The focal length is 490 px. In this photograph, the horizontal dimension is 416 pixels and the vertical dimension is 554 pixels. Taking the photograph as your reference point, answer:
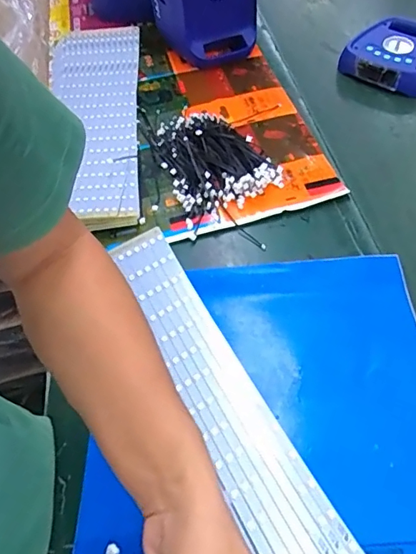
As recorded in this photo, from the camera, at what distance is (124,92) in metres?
0.769

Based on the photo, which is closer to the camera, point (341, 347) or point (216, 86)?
point (341, 347)

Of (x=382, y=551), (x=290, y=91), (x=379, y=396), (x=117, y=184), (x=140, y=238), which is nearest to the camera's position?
(x=382, y=551)

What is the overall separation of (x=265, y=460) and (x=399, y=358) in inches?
6.50

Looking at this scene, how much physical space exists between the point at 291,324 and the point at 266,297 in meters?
0.041

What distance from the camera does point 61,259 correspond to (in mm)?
359

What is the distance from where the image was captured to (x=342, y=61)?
0.784m

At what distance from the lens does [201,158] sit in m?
0.672

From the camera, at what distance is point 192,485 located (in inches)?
12.44

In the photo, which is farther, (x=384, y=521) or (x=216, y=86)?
(x=216, y=86)

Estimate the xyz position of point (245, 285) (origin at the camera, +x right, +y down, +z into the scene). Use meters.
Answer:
(0.044, 0.009, 0.573)

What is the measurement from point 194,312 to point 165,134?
11.79 inches

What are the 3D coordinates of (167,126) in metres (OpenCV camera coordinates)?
(-0.061, -0.225, 0.720)

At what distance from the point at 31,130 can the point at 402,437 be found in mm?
414

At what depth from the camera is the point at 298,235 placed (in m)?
0.608

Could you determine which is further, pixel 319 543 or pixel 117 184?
pixel 117 184

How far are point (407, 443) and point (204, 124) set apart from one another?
0.485 metres

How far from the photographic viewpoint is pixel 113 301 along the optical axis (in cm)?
35.9

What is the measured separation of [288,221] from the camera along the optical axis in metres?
0.619

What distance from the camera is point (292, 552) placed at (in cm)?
43.5

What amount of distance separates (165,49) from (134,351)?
687mm

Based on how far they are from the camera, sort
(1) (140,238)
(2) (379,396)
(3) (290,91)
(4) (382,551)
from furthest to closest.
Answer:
(3) (290,91)
(1) (140,238)
(2) (379,396)
(4) (382,551)

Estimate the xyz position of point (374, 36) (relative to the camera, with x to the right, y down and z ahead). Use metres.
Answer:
(0.291, -0.418, 0.798)
